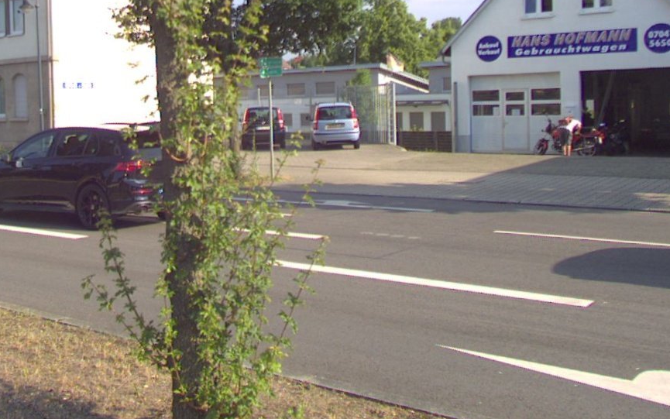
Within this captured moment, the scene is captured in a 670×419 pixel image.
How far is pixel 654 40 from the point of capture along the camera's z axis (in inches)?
1036

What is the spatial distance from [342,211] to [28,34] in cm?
1810

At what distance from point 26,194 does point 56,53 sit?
16.3 metres

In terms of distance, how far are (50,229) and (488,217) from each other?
6432 mm

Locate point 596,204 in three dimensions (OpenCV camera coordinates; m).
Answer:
(4.12, -0.14, 13.60)

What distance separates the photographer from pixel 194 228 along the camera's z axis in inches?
418

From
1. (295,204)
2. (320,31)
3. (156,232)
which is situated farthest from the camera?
(320,31)

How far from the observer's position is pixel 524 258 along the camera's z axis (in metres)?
8.68

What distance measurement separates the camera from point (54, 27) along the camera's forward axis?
2541cm

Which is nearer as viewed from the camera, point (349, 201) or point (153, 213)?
point (153, 213)

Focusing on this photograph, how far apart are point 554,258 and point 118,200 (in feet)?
17.2

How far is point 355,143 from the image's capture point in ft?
85.4

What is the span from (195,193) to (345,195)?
6.02 metres

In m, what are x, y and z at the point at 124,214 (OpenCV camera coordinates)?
(-2.79, 0.08, 10.03)

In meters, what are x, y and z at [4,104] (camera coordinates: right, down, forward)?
(-12.32, -3.72, 27.12)

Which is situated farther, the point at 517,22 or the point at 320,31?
the point at 517,22

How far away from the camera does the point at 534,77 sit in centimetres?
2845

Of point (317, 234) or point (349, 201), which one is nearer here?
point (317, 234)

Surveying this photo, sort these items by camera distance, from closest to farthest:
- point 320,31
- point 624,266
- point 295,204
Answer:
point 624,266
point 295,204
point 320,31

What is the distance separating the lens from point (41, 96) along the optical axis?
25712mm

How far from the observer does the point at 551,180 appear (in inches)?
673

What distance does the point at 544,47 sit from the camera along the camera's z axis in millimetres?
27881

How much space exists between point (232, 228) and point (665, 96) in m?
30.4
